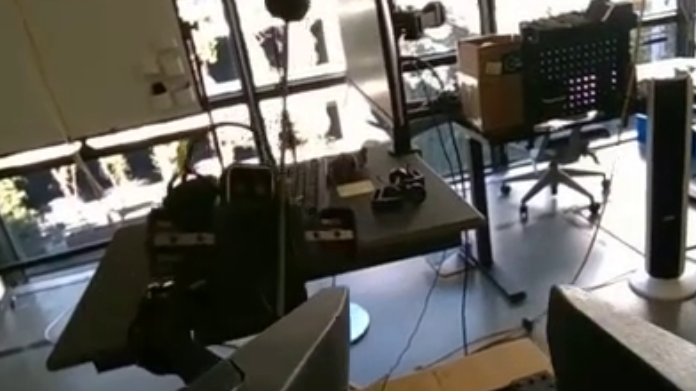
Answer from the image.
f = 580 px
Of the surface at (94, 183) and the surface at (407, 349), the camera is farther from the surface at (94, 183).
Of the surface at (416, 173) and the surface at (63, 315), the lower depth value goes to the surface at (416, 173).
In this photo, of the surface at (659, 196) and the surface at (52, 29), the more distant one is the surface at (52, 29).
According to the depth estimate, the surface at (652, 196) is 2.3 metres from the camera.
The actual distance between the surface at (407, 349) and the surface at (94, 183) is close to 2.0 metres.
